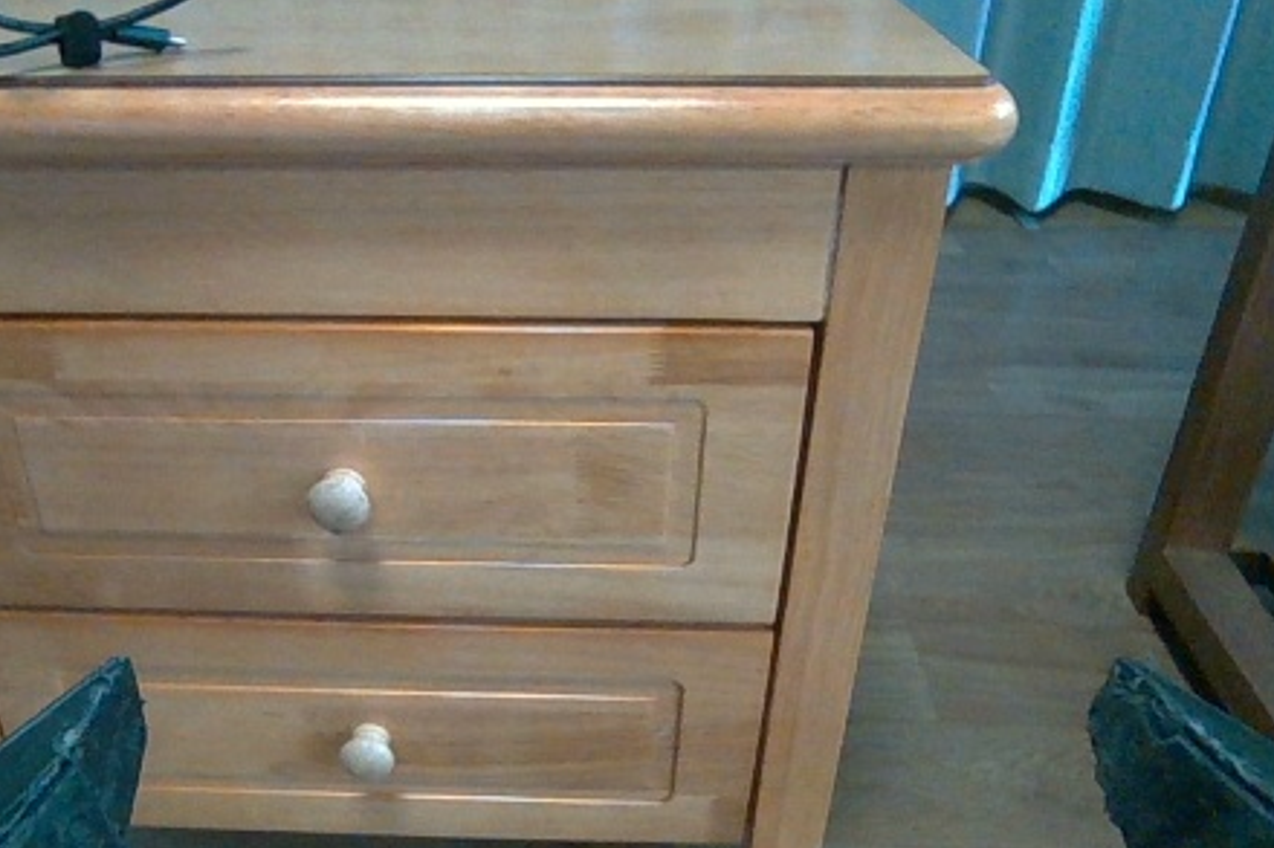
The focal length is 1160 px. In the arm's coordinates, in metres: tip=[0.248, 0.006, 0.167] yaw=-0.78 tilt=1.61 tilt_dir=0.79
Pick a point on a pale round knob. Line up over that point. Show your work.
Pale round knob: at (337, 499)
Going straight down, the gripper lands: below the image
Error right in the image ~ -0.081 m
Error up in the image ~ 0.315 m
Image right, in the arm's axes = (cos(yaw), sin(yaw)) = (cos(-0.78), sin(-0.78)) = (0.711, -0.703)
Image up, in the arm's axes = (-sin(yaw), cos(yaw)) = (0.703, 0.711)
Move = error right * image right + error up * image up = -0.081 * (0.711, -0.703) + 0.315 * (0.703, 0.711) = (0.164, 0.281) m
Target = tip + move = (0.248, 0.006) + (0.164, 0.281) = (0.412, 0.287) m
Distance to move = sqrt(0.164**2 + 0.281**2) = 0.325 m
Lined up already (within 0.02 m)? 0.325 >= 0.02, so no
